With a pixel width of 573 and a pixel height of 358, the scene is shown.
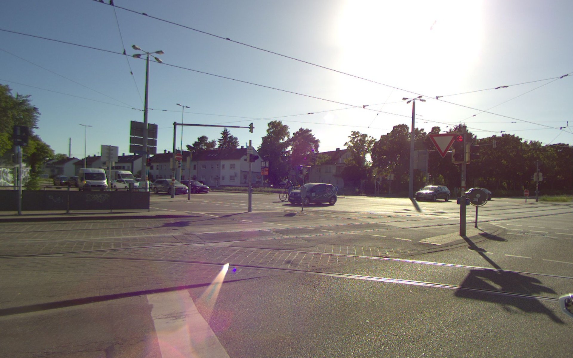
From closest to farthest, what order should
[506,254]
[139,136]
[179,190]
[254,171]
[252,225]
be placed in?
[506,254] → [252,225] → [139,136] → [179,190] → [254,171]

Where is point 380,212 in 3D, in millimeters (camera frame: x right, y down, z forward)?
(4884, 1603, 15724)

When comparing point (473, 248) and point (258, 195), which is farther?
point (258, 195)

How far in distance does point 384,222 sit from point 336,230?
314 cm

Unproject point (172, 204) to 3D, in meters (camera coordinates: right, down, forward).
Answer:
(-6.52, 1.27, 16.40)

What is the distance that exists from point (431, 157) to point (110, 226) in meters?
53.4

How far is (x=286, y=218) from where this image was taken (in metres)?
12.1

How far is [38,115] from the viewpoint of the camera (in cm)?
4234

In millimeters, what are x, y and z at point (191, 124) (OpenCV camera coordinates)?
(-8281, -4632, 25105)

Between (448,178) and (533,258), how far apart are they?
74.3m

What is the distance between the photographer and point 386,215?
14.4m

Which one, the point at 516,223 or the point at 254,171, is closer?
the point at 516,223

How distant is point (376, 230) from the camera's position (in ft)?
31.3

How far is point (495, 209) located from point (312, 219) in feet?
47.6

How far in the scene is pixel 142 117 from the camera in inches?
1019

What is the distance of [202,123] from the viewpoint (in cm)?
2543

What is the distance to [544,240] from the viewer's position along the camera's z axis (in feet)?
27.8

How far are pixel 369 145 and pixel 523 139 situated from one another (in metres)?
39.0

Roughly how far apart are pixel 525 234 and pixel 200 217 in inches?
449

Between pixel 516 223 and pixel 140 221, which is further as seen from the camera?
pixel 516 223

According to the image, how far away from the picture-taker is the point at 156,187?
99.1 feet

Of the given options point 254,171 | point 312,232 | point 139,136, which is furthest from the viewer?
point 254,171

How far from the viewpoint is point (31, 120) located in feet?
141
